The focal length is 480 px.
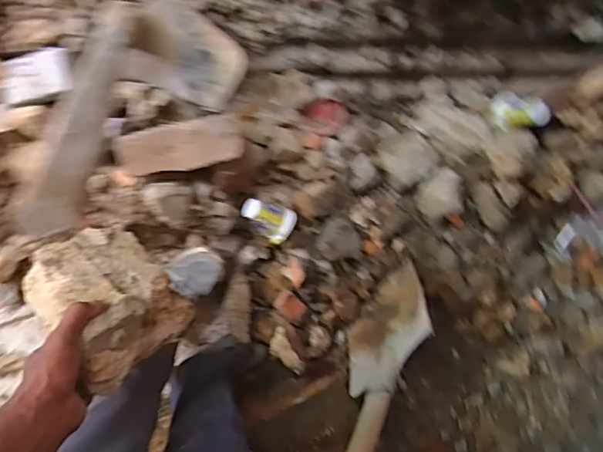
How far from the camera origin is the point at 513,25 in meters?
0.851

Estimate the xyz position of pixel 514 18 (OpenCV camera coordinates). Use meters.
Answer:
(0.373, -0.362, 0.842)

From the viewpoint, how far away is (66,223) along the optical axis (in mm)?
391

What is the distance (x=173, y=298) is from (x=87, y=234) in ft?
0.449

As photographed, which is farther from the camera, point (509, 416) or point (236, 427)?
point (509, 416)

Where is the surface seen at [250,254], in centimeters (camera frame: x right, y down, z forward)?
(-11.7, 6.6, 109.4)

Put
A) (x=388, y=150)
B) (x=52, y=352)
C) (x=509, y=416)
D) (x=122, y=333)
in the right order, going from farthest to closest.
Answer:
(x=509, y=416) → (x=388, y=150) → (x=122, y=333) → (x=52, y=352)

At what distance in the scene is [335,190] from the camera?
1006 millimetres

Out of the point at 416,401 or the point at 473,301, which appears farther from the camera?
the point at 416,401

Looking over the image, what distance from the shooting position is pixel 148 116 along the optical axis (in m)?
0.859

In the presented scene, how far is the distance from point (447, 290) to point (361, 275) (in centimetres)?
18.8

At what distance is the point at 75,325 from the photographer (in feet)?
1.603

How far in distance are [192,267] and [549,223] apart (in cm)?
79.3

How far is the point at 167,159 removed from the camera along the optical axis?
857 mm

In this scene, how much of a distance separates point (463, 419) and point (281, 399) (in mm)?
454

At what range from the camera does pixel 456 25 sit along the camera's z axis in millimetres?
853

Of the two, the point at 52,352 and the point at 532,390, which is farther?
the point at 532,390

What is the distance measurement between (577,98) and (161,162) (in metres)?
0.782

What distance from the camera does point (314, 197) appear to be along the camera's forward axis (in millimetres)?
1006

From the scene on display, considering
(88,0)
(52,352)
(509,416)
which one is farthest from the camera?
(509,416)

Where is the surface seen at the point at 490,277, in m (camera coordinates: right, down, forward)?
(0.403, 0.109, 1.025)

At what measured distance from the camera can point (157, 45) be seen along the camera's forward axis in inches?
33.28

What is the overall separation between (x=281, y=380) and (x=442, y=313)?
42.0 centimetres
